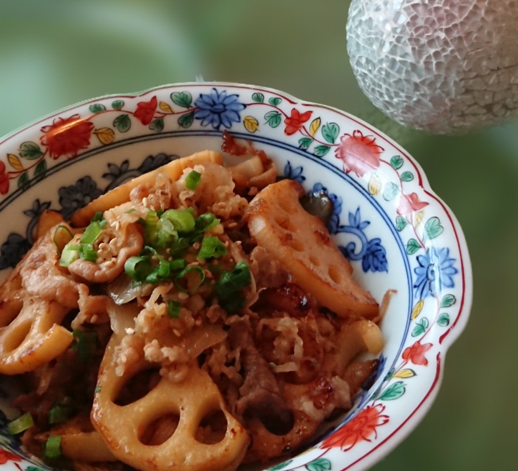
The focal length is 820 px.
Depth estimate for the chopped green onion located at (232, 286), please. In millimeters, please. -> Approximately 260 millimeters.
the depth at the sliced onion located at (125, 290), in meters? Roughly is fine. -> 0.26 meters from the camera.
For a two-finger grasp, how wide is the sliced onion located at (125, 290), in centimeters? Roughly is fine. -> I'd estimate 1 centimeter.
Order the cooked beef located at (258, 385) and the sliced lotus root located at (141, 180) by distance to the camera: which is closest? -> The cooked beef, it seems.
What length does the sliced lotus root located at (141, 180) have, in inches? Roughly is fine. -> I'd say 2 inches.
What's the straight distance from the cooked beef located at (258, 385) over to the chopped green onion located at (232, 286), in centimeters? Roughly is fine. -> 3 centimeters or so.
